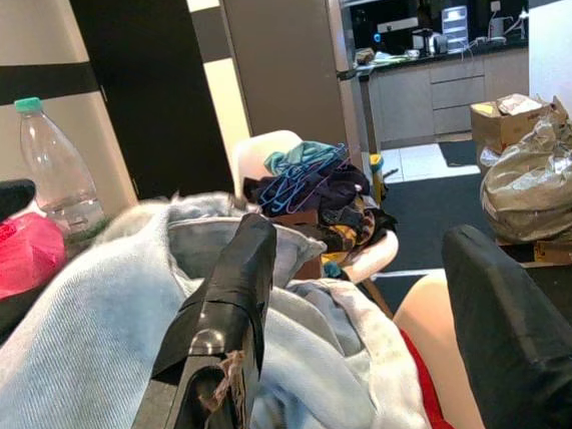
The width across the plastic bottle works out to 3 inches.
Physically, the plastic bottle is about 8 inches in length.
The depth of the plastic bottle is 24 inches.
